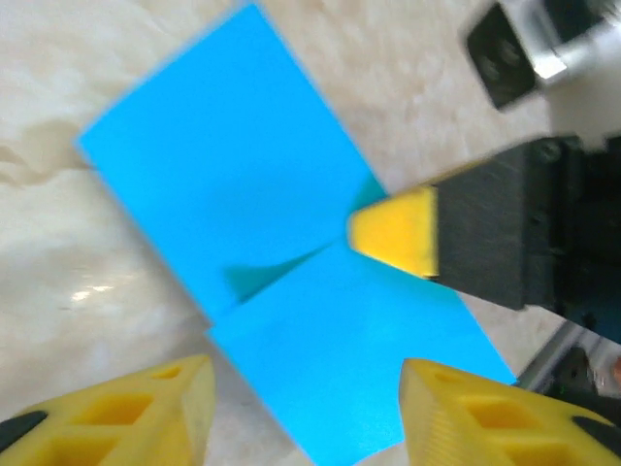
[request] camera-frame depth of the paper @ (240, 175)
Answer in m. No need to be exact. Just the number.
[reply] 0.16
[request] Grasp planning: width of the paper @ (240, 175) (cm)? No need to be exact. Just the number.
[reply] 9
